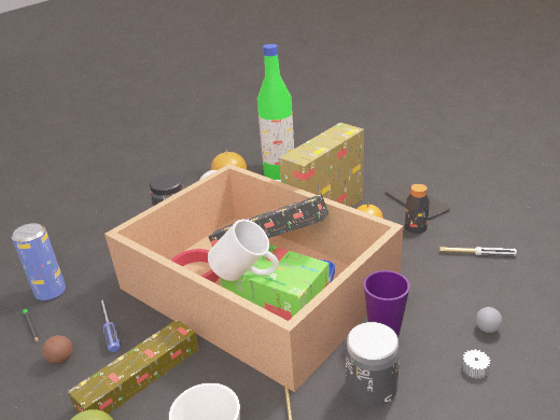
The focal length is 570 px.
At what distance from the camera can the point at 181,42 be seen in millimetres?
2353

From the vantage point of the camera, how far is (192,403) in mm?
700

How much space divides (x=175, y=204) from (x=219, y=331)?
0.949 feet

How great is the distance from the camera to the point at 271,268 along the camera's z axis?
91.7 cm

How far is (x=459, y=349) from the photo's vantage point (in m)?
0.856

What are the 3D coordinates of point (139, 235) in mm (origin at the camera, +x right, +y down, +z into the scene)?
(-246, 45, 1018)

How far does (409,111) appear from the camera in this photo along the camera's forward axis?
64.34 inches

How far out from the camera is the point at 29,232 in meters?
0.969

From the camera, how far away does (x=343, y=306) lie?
33.49 inches

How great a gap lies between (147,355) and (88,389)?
8.9 centimetres

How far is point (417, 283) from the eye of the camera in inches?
39.09

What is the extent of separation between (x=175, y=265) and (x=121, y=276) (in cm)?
17.3

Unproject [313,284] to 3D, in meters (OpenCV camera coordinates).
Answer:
(0.055, 0.121, 0.917)

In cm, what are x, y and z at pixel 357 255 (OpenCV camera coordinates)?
(13.9, 8.3, 102.1)

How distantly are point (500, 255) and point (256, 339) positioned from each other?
505 mm

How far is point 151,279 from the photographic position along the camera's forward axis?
94.1cm

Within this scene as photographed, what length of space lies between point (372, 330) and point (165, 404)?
311 millimetres
